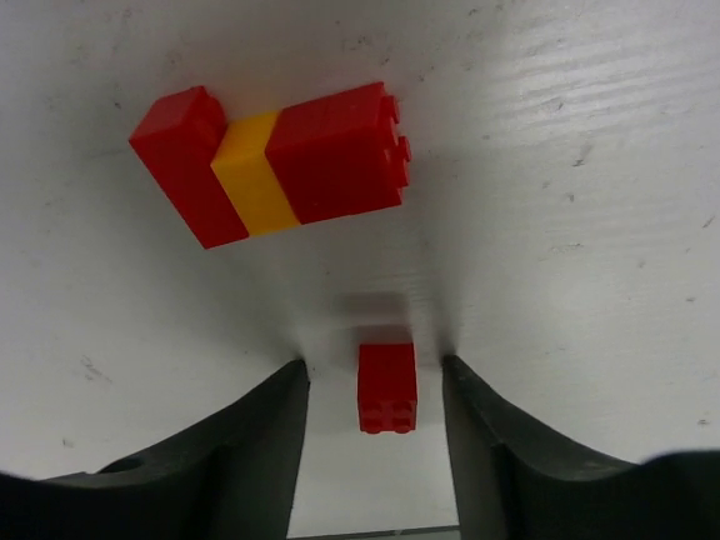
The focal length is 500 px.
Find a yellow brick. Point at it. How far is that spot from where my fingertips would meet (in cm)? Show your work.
Where the fingertips would meet: at (375, 367), depth ≈ 14.9 cm
Yellow brick: at (241, 168), depth ≈ 8.3 cm
Ahead = object depth − fingertip depth = 8.3 − 14.9 = -6.6 cm
Right of the fingertips ≈ -2.0 cm
Down from the fingertips ≈ -4.2 cm
Distance = √(ahead² + right² + down²) = √((-6.6)² + (-2.0)² + (-4.2)²) = 8.1 cm
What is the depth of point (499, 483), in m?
0.070
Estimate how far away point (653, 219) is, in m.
0.115
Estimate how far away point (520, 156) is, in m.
0.102
